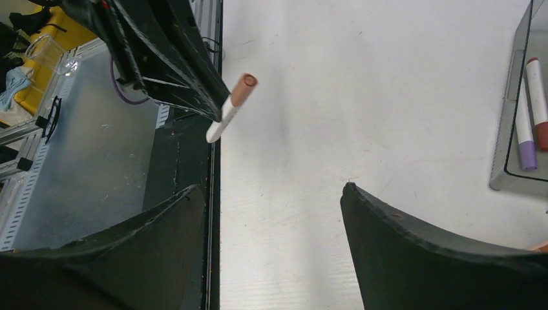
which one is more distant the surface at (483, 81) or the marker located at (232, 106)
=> The surface at (483, 81)
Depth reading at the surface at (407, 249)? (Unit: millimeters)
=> Roughly 76 millimeters
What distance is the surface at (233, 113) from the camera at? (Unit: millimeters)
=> Roughly 235 millimeters
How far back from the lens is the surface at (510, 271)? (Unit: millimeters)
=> Roughly 45 millimeters
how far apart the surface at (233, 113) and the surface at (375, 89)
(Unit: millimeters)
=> Roughly 275 millimeters
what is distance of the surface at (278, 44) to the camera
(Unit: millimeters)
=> Roughly 544 millimeters
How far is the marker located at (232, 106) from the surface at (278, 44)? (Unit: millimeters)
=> Roughly 371 millimeters
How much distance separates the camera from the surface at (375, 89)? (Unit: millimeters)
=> Roughly 424 millimeters
